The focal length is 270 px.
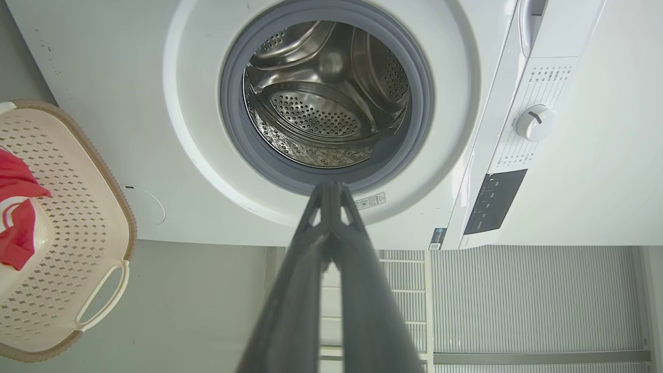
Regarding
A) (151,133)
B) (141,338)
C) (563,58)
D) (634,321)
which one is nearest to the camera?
(563,58)

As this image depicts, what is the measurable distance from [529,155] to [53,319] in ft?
2.60

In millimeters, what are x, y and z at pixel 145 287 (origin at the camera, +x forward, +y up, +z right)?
(728, -266, -489)

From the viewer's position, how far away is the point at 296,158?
56.2 cm

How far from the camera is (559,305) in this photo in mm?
1849

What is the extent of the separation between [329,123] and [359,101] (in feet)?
0.39

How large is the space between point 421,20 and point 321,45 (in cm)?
42.5

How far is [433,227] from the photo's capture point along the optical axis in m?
0.56

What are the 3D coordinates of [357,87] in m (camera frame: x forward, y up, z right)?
(0.783, 0.289, 0.076)

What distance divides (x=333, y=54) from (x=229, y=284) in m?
1.04

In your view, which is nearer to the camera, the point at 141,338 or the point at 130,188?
the point at 130,188

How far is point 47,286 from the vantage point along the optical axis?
0.42 metres

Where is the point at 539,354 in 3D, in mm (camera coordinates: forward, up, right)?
(1804, -1134, 1401)

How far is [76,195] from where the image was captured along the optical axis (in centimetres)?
44.1

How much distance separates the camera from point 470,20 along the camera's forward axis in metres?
0.34

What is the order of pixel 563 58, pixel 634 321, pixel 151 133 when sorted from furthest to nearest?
pixel 634 321 > pixel 151 133 > pixel 563 58

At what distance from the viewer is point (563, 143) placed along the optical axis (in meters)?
0.47

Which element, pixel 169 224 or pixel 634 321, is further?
pixel 634 321

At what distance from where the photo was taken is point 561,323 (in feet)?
5.99

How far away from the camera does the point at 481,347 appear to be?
184.8 centimetres

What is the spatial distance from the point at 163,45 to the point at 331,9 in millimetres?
243

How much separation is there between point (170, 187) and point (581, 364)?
2631mm
